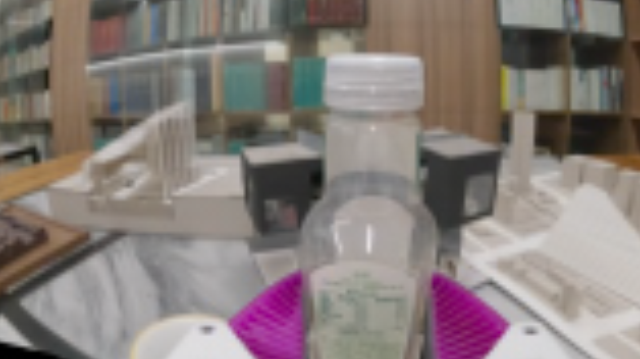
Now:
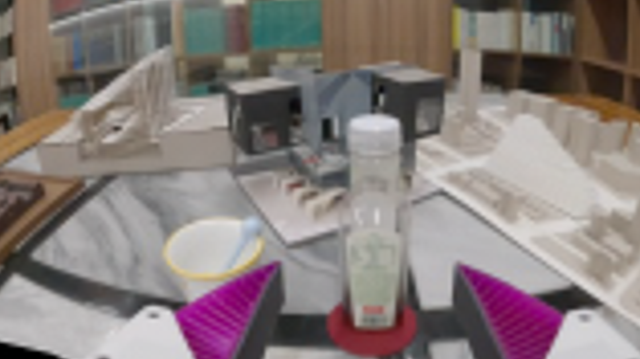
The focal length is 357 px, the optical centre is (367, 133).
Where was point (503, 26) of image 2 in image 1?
[552, 84]
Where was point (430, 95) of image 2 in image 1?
[480, 172]
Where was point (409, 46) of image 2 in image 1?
[457, 110]
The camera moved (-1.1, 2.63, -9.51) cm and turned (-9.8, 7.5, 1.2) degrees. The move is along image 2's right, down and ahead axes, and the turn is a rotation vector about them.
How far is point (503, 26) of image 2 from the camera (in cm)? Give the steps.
In image 1: (552, 84)
Lens distortion: too large to triangulate
Depth by eye ≈ 207.1 cm
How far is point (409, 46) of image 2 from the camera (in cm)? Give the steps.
In image 1: (457, 110)
Lens distortion: small
Without the rotation = (457, 110) rotated by (9.8, -7.5, -1.2) degrees = (409, 47)
Parallax in y = 47 − 46 = 1 px, too small to triangulate
Depth by eye ≈ 208.2 cm
